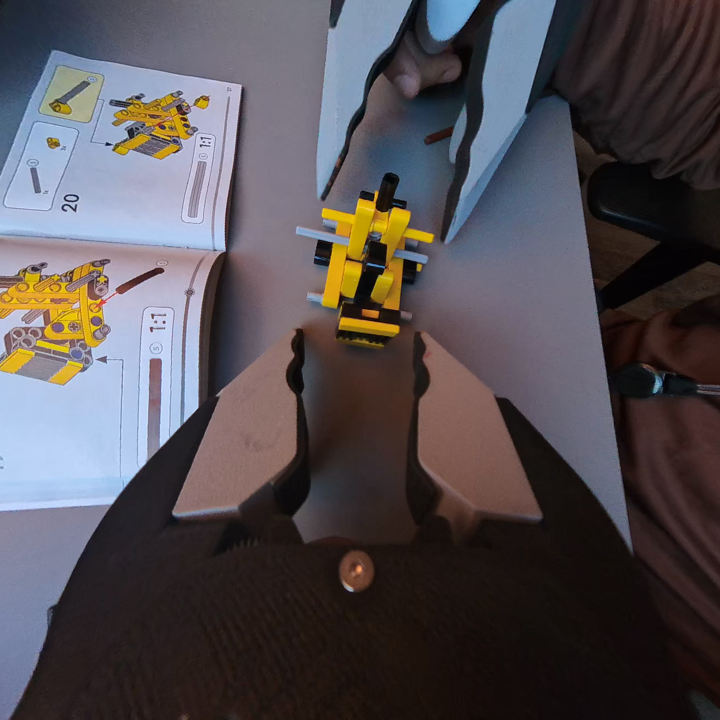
Tell me which of the open instruction booklet at (117, 253) and the grey table at (272, 156) is more distant from the lens.
=> The grey table
Say the depth of the point at (449, 349). (in metres)
=> 0.169 m
From the camera's point of view, is the point at (338, 286) more than 0.4 m away? Return a boolean.
=> False
Do you think the point at (231, 420) or the point at (533, 249) is closer to the camera?
=> The point at (231, 420)
How far back from the lens is the small brown axle at (439, 135)? (in metres)
=> 0.206 m
Is the point at (429, 194) set back farther from the camera than the point at (657, 464)? Return a boolean.
=> False
I'd like the distance from the camera to the point at (704, 74). (in metres)
=> 0.219 m
The open instruction booklet at (117, 253) and the small brown axle at (439, 135): distance? (in metres)
=> 0.206 m
